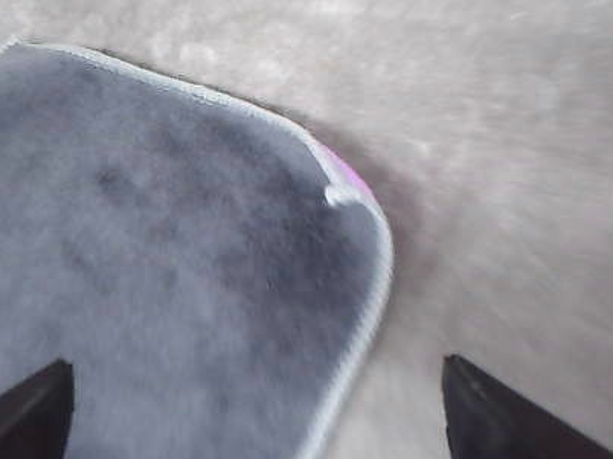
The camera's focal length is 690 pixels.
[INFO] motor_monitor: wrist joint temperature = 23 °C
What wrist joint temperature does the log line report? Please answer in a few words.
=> 23 °C
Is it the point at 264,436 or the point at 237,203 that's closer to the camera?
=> the point at 264,436
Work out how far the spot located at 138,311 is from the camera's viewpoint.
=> 27.2 centimetres
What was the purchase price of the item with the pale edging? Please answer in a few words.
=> The photo cannot show that.
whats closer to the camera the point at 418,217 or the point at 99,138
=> the point at 418,217
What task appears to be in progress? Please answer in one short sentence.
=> The gripper appears to be positioned over a dark fabric item, possibly to grasp or fold it.
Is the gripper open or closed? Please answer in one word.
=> Open
